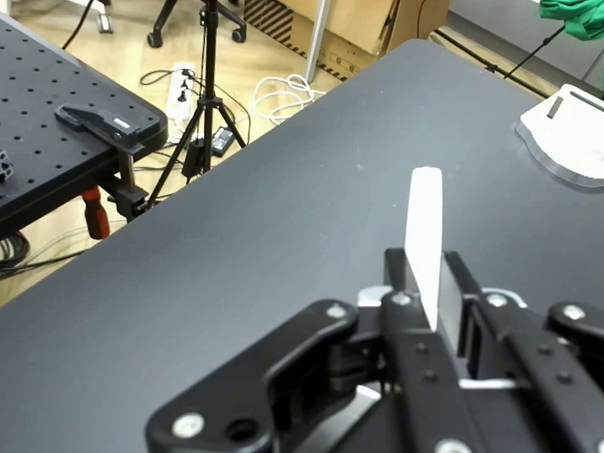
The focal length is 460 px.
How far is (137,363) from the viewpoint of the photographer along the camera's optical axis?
14.78 inches

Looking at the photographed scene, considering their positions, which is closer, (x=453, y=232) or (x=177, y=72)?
(x=453, y=232)

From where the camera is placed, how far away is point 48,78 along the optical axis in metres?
0.58

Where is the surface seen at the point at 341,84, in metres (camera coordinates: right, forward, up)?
(0.062, 0.707, 0.218)

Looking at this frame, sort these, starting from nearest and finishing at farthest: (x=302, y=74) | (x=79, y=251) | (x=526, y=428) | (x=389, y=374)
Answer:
(x=526, y=428) → (x=389, y=374) → (x=79, y=251) → (x=302, y=74)

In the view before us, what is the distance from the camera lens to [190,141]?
1.33m

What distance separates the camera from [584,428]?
7.0cm

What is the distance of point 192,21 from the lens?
2328mm

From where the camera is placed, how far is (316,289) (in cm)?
45.2

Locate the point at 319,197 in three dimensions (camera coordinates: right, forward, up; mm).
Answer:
(21, 537, 34)

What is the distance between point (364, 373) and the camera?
123 millimetres

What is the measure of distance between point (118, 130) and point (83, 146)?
0.05m

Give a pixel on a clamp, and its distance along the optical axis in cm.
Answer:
[104,123], 50.7 cm

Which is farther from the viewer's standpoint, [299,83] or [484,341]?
[299,83]

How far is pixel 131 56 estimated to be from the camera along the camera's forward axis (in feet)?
6.70

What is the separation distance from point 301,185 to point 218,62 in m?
1.79

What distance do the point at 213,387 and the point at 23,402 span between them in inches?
12.60

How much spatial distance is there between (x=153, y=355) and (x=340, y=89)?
0.48 meters
